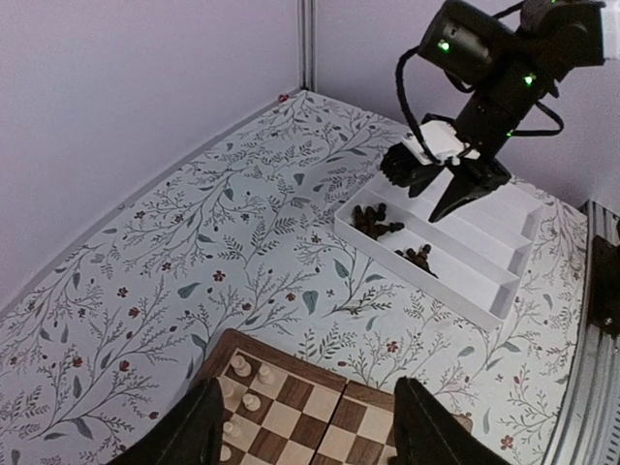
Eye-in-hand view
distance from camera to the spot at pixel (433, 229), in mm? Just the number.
438
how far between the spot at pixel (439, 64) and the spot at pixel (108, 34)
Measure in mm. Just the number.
446
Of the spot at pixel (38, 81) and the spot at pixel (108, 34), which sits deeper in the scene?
spot at pixel (108, 34)
